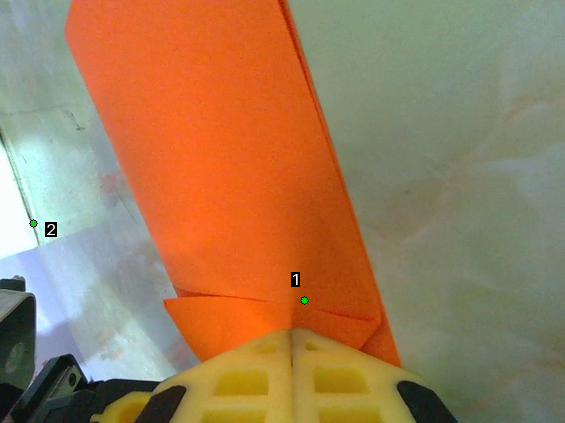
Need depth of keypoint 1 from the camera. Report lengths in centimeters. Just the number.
8.5
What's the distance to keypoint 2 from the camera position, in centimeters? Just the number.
42.0
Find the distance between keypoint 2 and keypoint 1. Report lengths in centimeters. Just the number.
46.1
